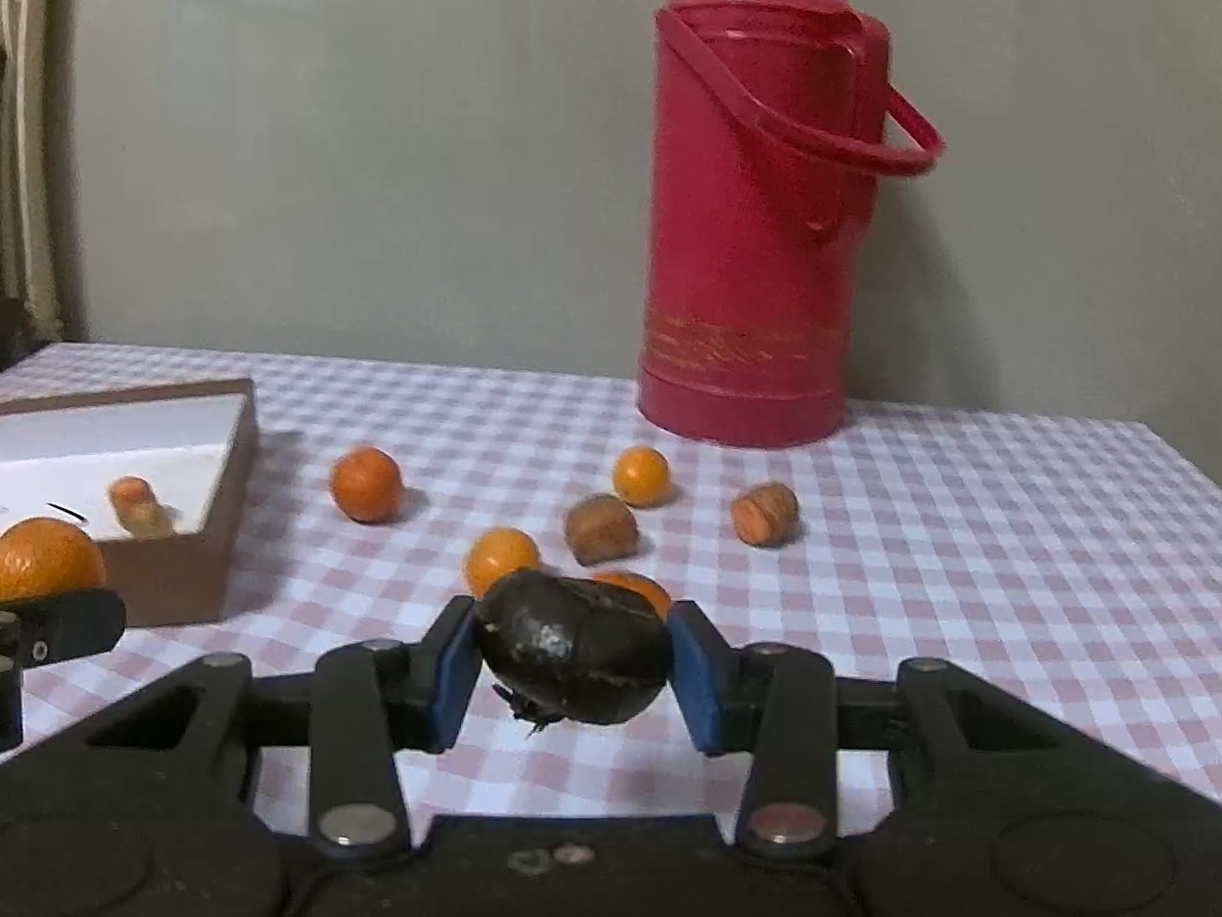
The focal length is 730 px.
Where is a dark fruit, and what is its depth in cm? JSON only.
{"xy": [568, 646], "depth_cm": 12.2}
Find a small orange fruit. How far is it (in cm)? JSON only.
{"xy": [367, 479], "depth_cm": 36.5}
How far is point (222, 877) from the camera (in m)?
0.04
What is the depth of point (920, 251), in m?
0.55
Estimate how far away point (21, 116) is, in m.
0.60
